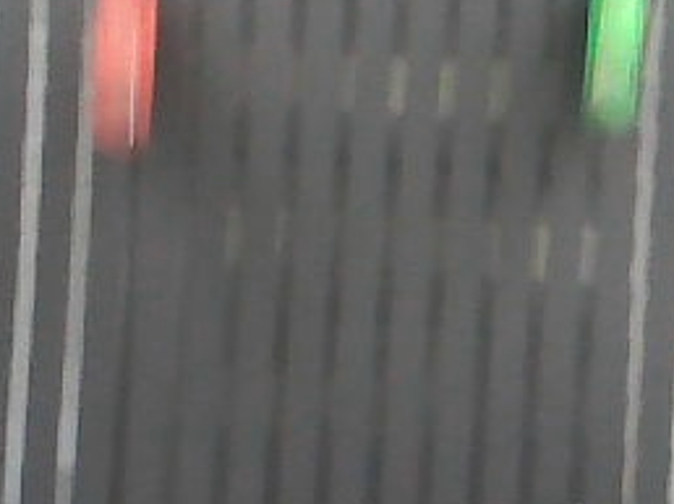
The distance from the red switch near (124, 16) to the point at (549, 79) is 0.134 metres.
From the point at (573, 3) to the point at (356, 424) it is 0.151 metres.
Relative to the camera, the red switch near (124, 16) sits at a depth of 0.393 metres.
The actual distance between the point at (403, 9) and the point at (557, 66) is close to 0.053 metres.
